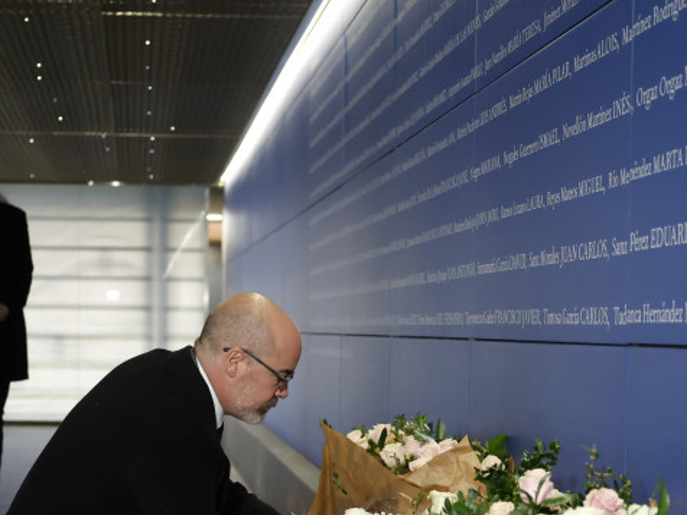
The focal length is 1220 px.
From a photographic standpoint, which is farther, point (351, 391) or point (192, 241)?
point (192, 241)

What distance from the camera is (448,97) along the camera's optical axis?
3.71 meters

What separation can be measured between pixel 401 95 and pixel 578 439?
1.93 meters

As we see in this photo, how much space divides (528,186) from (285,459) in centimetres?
374

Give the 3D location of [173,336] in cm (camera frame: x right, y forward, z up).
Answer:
(-198, 1414, -93)

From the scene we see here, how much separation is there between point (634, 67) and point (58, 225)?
40.3ft

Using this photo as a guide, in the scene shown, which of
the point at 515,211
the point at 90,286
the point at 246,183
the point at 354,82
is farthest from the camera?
the point at 90,286

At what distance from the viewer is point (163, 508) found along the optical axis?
2.19 metres

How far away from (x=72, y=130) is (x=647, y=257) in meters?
8.41

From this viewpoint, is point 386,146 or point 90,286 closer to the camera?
point 386,146

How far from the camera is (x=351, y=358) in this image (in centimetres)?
546

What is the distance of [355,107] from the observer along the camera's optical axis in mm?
5328

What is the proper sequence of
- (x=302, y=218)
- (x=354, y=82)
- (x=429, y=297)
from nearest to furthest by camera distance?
(x=429, y=297) → (x=354, y=82) → (x=302, y=218)

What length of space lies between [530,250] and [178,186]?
11.4 metres

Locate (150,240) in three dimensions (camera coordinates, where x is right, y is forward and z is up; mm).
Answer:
(-2255, 14138, 204)

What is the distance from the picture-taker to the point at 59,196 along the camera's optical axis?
14.0m

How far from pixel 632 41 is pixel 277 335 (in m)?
0.87

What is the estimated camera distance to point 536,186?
2912mm

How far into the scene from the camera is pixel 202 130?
10129 millimetres

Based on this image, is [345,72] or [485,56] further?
[345,72]

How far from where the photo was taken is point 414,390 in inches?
166

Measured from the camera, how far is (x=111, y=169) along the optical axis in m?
12.7

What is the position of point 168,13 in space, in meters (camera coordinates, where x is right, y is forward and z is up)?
(-0.92, 6.32, 1.28)
